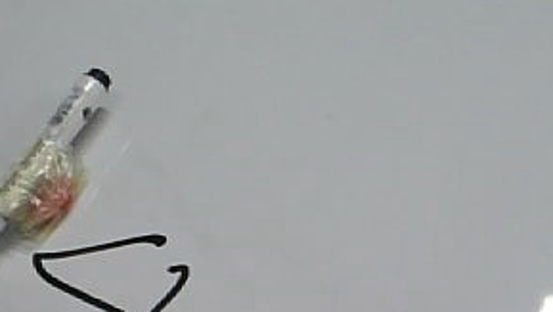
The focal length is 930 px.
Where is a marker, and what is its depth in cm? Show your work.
Location: (35, 198)
Edges: (12, 168), (68, 211)
Apparent size = sqrt((68 - 12)^2 + (211 - 168)^2) = 71 px
Physical size: about 3.6 cm
Distance from the camera = focal length * physical size / apparent size = 930 * 3.6 / 71 = 47.2 cm
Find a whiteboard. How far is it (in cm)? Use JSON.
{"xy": [460, 29], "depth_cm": 46.5}
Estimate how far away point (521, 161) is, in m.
0.416
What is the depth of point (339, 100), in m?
0.459
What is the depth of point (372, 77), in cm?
46.3
